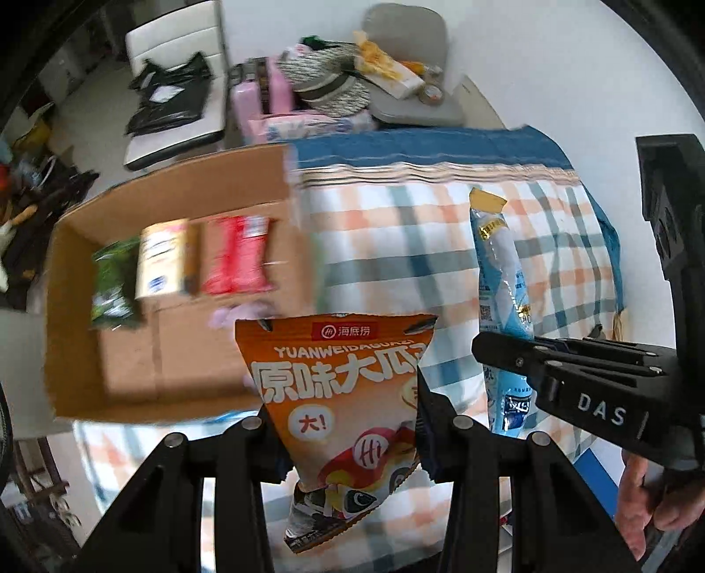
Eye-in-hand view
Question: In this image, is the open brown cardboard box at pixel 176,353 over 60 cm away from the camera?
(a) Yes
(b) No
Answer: (b)

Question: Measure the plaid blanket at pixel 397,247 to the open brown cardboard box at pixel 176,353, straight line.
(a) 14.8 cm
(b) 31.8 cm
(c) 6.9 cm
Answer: (b)

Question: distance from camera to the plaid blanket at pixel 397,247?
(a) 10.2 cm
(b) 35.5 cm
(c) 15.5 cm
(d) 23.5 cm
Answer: (b)

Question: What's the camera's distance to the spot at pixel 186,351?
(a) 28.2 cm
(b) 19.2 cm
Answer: (a)

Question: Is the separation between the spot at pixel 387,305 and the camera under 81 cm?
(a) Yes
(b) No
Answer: (a)

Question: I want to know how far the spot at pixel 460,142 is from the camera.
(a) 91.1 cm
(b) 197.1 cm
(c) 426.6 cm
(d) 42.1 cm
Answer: (d)

